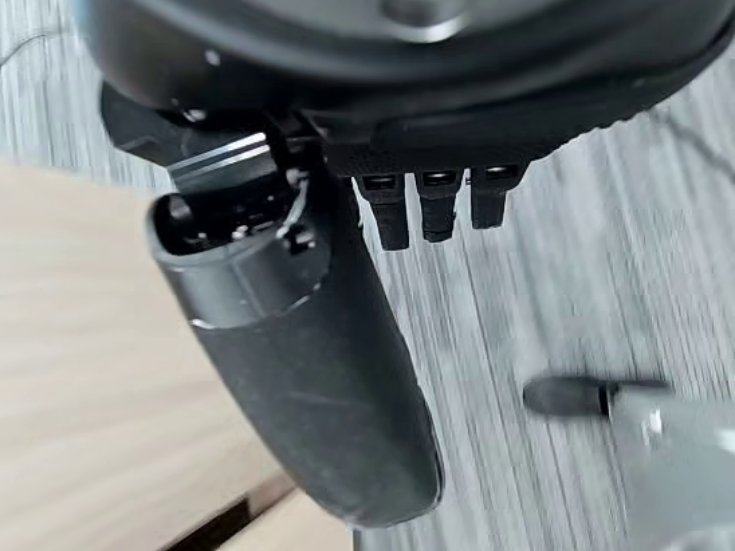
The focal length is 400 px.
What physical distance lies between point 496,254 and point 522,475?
33.7 cm

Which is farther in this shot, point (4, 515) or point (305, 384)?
point (4, 515)

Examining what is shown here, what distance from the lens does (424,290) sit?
0.664 metres

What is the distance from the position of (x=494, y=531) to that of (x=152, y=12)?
2.402 ft

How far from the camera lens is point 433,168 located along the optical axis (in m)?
0.079

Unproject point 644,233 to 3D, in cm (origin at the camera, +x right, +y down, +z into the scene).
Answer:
(38.8, -5.9, 55.0)

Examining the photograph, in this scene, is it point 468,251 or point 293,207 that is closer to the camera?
point 293,207

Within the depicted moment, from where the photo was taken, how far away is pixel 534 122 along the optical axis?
62 mm

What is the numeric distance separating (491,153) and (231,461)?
1.720 ft

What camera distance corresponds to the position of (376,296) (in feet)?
0.277

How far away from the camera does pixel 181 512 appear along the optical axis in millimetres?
415

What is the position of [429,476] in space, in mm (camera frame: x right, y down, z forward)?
(17, 55, 108)

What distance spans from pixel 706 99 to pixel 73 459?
837 mm

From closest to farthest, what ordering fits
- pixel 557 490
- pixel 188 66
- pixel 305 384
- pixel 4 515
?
1. pixel 188 66
2. pixel 305 384
3. pixel 4 515
4. pixel 557 490

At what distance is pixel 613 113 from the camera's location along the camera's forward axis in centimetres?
6.1

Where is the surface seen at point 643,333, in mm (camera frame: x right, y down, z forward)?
(380, 79, 539)

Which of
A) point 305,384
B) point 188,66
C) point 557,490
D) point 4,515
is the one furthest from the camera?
point 557,490

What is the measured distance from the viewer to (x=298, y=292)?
0.069 meters

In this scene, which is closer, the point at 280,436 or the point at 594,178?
the point at 280,436

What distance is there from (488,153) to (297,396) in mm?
59

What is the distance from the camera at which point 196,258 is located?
67mm

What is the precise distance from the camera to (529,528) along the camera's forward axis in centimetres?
58.6

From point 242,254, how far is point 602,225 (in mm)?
623
